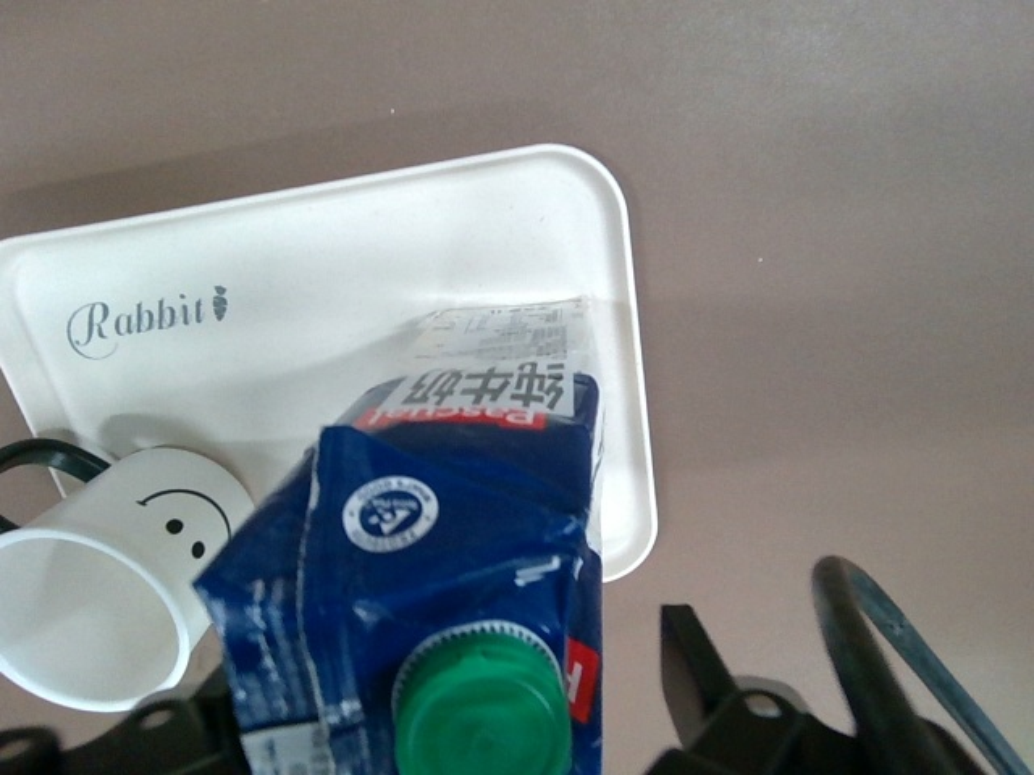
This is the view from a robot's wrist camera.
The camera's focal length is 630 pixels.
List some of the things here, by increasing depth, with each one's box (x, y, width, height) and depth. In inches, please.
- white mug: [0, 449, 252, 263], 11.4 in
- white tray: [0, 145, 656, 435], 11.8 in

